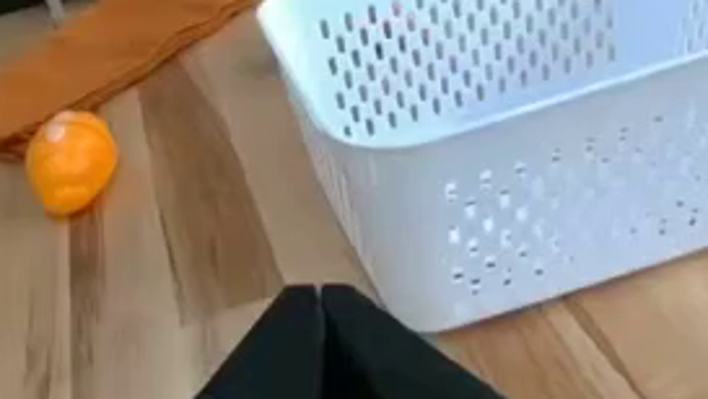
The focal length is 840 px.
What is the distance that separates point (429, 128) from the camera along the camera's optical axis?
0.404 m

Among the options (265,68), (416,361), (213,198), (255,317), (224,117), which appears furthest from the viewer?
(265,68)

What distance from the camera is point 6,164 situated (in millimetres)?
453

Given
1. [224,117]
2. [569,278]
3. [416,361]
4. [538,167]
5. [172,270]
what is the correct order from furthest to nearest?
1. [224,117]
2. [172,270]
3. [569,278]
4. [538,167]
5. [416,361]

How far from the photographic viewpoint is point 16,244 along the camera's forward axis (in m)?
0.385

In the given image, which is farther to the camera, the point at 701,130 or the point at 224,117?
the point at 224,117

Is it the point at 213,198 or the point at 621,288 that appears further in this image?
the point at 213,198

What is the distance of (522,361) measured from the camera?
285 mm

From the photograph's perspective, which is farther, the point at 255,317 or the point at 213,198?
the point at 213,198

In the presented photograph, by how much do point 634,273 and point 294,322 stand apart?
242 mm

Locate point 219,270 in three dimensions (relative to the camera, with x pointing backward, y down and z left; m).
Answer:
(-0.346, 0.029, 0.057)

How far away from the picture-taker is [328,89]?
38.1cm

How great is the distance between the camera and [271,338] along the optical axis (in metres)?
0.088

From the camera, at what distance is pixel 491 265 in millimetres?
284

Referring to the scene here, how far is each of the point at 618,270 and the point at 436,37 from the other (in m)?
0.139

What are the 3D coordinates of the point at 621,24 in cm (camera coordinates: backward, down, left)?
(-40.7, -8.2, -12.2)

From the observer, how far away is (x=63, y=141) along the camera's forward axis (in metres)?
0.400

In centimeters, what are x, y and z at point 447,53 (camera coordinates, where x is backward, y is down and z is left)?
(-39.2, -6.7, -4.1)

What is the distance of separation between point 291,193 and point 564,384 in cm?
15.6

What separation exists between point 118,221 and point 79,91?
13.9 cm

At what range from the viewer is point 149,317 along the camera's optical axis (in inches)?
12.97

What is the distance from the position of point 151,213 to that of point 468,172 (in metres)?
0.185

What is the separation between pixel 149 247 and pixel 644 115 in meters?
0.210
